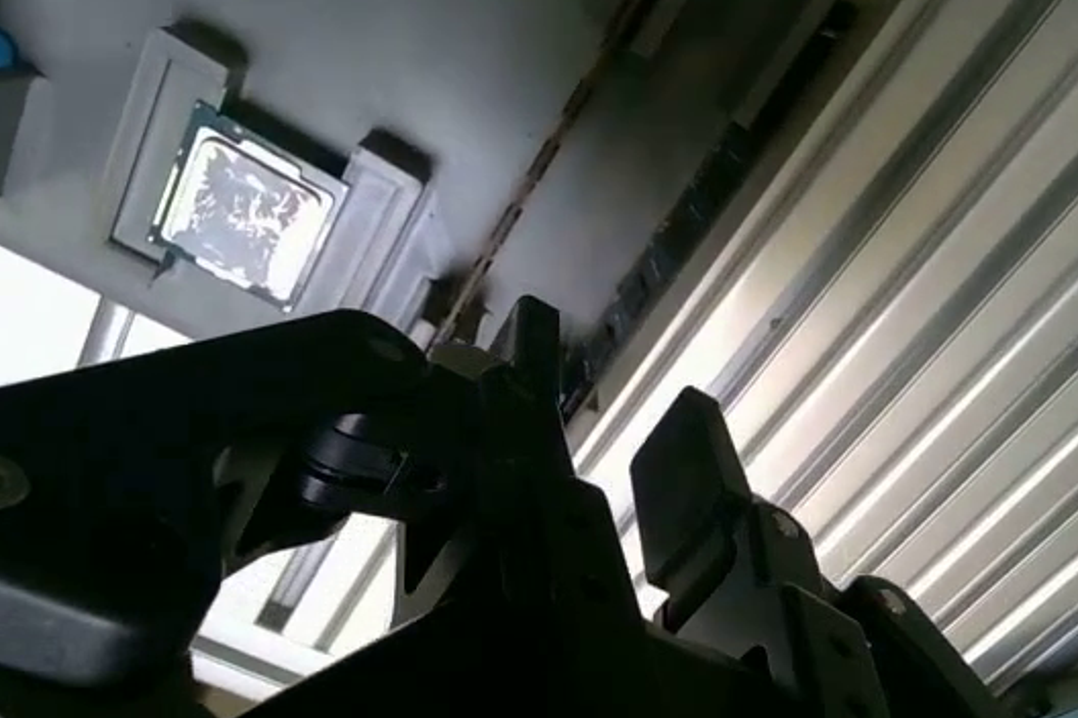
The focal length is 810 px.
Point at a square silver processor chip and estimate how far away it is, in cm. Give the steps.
Position in the image: (246, 211)
Endpoints: (173, 171), (321, 245)
Size in pixels = sqrt((321 - 173)^2 + (245 - 171)^2) = 165 px
Actual size ≈ 3.7 cm
Depth = focal length * actual size / size in pixels = 810 * 3.7 / 165 = 18.2 cm
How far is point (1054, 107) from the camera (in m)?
0.197
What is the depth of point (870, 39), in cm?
18.8
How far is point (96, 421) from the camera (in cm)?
7.6
